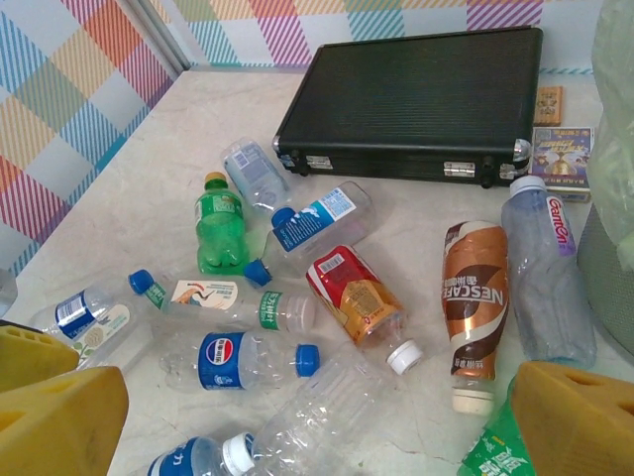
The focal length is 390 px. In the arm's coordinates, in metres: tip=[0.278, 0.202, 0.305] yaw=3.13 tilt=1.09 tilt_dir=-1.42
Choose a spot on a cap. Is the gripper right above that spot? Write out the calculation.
Cap: pixel (408, 354)
Where the gripper would land: (419, 472)
Gap right in the picture ≈ 0.007 m, ignoring height (the point only appears left of the landing spot because of the viewpoint)
Gap up in the picture ≈ 0.086 m
Picture right, in the arm's axes = (cos(yaw), sin(yaw)) = (cos(3.13), sin(3.13)) = (-1.000, 0.012)
Picture up, in the arm's axes = (-sin(yaw), cos(yaw)) = (-0.012, -1.000)
Move = gap right × picture right + gap up × picture up = 0.007 × (-1.000, 0.012) + 0.086 × (-0.012, -1.000) = (-0.008, -0.086) m
New position = tip + move = (0.278, 0.202) + (-0.008, -0.086) = (0.270, 0.116) m
Length of the move = √((-0.008)² + (-0.086)²) = 0.086 m
Lined up (within 0.02 m)? 0.086 ≥ 0.02, so no
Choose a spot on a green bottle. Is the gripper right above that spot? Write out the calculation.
Green bottle: pixel (223, 252)
Where the gripper would land: (419, 472)
Gap right in the picture ≈ -0.182 m
Gap up in the picture ≈ 0.218 m
Picture right, in the arm's axes = (cos(yaw), sin(yaw)) = (cos(3.13), sin(3.13)) = (-1.000, 0.012)
Picture up, in the arm's axes = (-sin(yaw), cos(yaw)) = (-0.012, -1.000)
Move = gap right × picture right + gap up × picture up = -0.182 × (-1.000, 0.012) + 0.218 × (-0.012, -1.000) = (0.179, -0.220) m
New position = tip + move = (0.278, 0.202) + (0.179, -0.220) = (0.457, -0.018) m
Length of the move = √(0.179² + (-0.220)²) = 0.284 m
Lined up (within 0.02 m)? 0.284 ≥ 0.02, so no
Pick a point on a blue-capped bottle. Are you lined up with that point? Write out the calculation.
Blue-capped bottle: pixel (254, 359)
Where the gripper would land: (419, 472)
Gap right in the picture ≈ -0.135 m
Gap up in the picture ≈ 0.093 m
Picture right, in the arm's axes = (cos(yaw), sin(yaw)) = (cos(3.13), sin(3.13)) = (-1.000, 0.012)
Picture up, in the arm's axes = (-sin(yaw), cos(yaw)) = (-0.012, -1.000)
Move = gap right × picture right + gap up × picture up = -0.135 × (-1.000, 0.012) + 0.093 × (-0.012, -1.000) = (0.134, -0.095) m
New position = tip + move = (0.278, 0.202) + (0.134, -0.095) = (0.412, 0.107) m
Length of the move = √(0.134² + (-0.095)²) = 0.164 m
Lined up (within 0.02 m)? 0.164 ≥ 0.02, so no
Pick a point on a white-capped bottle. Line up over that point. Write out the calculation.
White-capped bottle: pixel (223, 301)
Where the gripper would land: (419, 472)
Gap right in the picture ≈ -0.170 m
Gap up in the picture ≈ 0.152 m
Picture right, in the arm's axes = (cos(yaw), sin(yaw)) = (cos(3.13), sin(3.13)) = (-1.000, 0.012)
Picture up, in the arm's axes = (-sin(yaw), cos(yaw)) = (-0.012, -1.000)
Move = gap right × picture right + gap up × picture up = -0.170 × (-1.000, 0.012) + 0.152 × (-0.012, -1.000) = (0.168, -0.154) m
New position = tip + move = (0.278, 0.202) + (0.168, -0.154) = (0.446, 0.048) m
Length of the move = √(0.168² + (-0.154)²) = 0.228 m
Already lined up (within 0.02 m)? 0.228 ≥ 0.02, so no
